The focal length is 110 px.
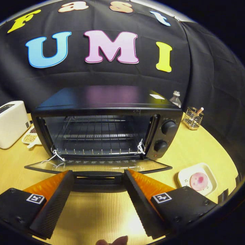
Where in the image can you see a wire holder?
(193, 118)

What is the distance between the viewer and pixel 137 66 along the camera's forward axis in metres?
0.68

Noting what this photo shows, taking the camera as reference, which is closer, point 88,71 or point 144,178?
point 144,178

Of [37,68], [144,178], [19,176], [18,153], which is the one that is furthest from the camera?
[37,68]

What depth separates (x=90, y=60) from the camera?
1.883 ft

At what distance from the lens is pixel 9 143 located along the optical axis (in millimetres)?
252

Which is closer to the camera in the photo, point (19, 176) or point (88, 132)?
point (19, 176)

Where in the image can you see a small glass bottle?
(176, 98)

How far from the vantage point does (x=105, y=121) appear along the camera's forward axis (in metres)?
0.43

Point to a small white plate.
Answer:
(212,175)

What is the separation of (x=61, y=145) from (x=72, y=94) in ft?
0.55

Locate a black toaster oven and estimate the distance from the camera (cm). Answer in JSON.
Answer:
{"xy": [108, 102], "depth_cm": 21.7}

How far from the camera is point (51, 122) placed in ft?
0.75

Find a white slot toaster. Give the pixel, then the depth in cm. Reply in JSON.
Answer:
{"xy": [5, 124], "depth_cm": 22.7}

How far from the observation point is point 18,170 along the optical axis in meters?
0.19

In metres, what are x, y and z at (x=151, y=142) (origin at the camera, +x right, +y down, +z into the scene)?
(0.072, 0.054, 0.260)

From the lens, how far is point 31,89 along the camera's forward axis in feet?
1.74

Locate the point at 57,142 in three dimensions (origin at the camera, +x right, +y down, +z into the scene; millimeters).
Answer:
(-170, 61, 252)

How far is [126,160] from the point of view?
29.8 centimetres

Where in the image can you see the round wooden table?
(3,170)

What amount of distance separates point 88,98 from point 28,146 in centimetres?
29.2

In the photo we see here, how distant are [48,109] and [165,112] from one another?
0.23m

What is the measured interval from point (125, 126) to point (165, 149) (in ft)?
0.61
